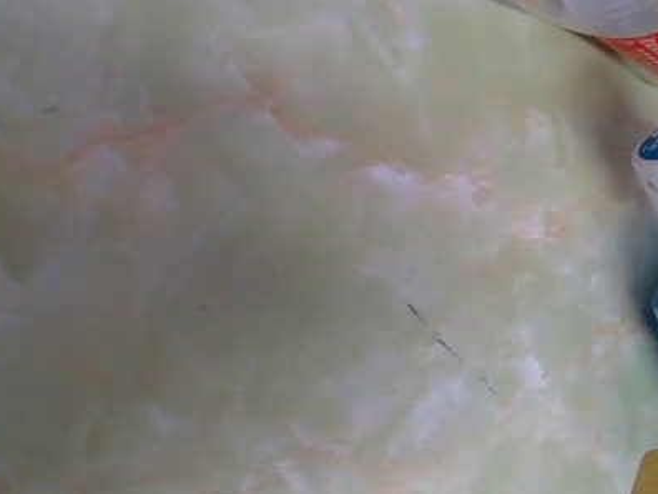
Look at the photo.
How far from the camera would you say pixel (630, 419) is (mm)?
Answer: 205mm
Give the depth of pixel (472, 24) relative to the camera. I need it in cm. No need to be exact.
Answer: 17cm
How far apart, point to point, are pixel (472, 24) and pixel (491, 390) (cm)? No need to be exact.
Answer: 9cm
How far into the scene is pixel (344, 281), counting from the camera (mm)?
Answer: 142mm
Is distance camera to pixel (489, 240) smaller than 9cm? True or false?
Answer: False
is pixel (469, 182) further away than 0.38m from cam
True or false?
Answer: False
